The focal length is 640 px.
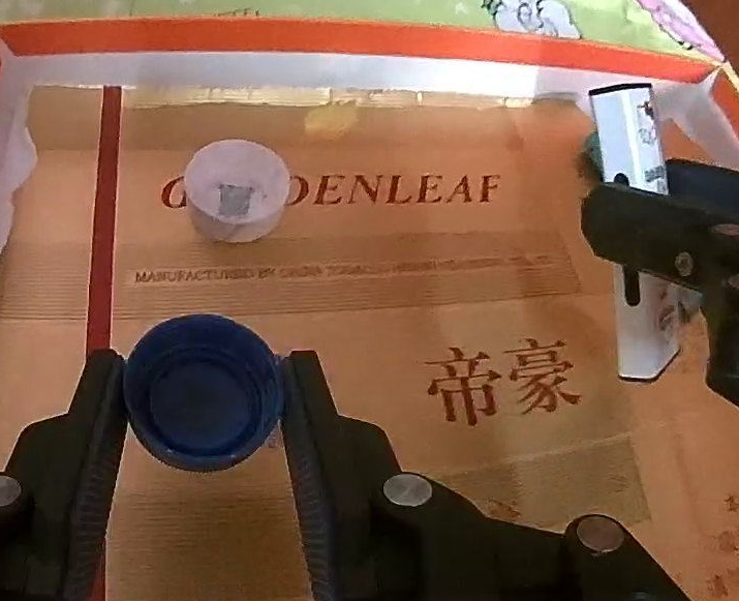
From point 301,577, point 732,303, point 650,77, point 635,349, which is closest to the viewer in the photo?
point 732,303

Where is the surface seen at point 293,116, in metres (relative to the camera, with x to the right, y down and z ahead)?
(-0.025, -0.063, 0.210)

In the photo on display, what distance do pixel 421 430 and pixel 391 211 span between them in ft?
0.23

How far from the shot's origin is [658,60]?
242 mm

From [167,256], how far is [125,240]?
0.045 feet

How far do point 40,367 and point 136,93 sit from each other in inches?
3.98

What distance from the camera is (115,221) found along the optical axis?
17.6 centimetres

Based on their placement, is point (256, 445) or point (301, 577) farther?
point (301, 577)

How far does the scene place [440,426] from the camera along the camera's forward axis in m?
0.17

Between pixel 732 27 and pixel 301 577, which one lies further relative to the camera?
pixel 732 27

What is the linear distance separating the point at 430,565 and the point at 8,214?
16.0 cm

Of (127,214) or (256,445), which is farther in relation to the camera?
(127,214)

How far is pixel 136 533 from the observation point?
0.449 ft

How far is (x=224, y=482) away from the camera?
14.9 centimetres

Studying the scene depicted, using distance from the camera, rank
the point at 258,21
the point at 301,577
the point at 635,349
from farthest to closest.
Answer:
1. the point at 258,21
2. the point at 635,349
3. the point at 301,577

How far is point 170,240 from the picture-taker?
0.18 meters

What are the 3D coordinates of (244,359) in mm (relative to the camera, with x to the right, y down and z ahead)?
(-23, 11, 118)

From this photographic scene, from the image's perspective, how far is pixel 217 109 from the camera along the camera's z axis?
0.20 meters

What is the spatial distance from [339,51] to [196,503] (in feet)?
0.49

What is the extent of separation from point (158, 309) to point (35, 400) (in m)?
0.04

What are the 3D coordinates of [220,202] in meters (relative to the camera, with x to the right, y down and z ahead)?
(-0.042, -0.028, 0.176)

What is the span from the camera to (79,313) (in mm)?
160

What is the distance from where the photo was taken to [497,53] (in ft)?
0.72
